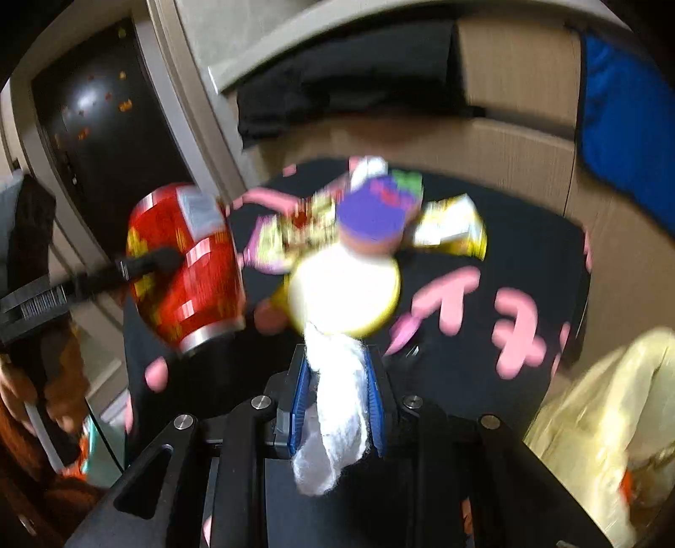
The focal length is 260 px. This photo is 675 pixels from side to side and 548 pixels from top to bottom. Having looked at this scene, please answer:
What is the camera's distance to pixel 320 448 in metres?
0.083

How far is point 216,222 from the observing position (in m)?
0.162

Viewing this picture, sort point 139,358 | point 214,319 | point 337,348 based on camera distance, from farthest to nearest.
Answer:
point 139,358
point 214,319
point 337,348

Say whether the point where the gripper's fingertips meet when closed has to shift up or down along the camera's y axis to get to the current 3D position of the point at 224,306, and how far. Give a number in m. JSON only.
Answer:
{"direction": "up", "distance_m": 0.024}

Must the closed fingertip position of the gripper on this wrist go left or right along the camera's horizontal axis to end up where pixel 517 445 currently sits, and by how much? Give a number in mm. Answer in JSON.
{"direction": "right", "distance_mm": 50}

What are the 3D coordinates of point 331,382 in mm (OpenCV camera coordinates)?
(-2, 40, 102)

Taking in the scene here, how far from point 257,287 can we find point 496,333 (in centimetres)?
25.4

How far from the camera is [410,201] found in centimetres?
24.0

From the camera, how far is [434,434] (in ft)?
0.198

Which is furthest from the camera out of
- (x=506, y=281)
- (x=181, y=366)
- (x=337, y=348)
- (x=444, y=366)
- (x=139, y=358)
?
(x=139, y=358)

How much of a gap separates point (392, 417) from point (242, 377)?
18.4cm

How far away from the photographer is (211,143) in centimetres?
71.5

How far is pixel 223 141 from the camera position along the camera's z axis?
0.739m

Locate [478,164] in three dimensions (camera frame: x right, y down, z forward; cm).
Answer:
(20.7, -17.9, 30.9)

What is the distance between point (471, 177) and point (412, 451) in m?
0.389

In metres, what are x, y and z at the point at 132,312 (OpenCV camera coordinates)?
(-0.364, 0.046, 0.357)

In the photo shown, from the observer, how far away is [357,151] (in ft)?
1.551

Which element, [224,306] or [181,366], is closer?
[224,306]

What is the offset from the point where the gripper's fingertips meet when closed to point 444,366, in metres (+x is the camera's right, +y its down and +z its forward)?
(0.079, 0.023, 0.045)

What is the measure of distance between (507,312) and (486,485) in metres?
0.181

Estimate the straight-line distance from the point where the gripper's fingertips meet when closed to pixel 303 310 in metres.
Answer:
0.110

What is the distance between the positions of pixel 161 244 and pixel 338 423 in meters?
0.150

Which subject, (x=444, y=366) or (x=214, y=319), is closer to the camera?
(x=214, y=319)

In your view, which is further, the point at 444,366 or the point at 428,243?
the point at 428,243

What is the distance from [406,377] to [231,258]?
0.490 ft

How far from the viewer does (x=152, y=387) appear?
0.232m

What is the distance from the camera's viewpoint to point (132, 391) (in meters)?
0.234
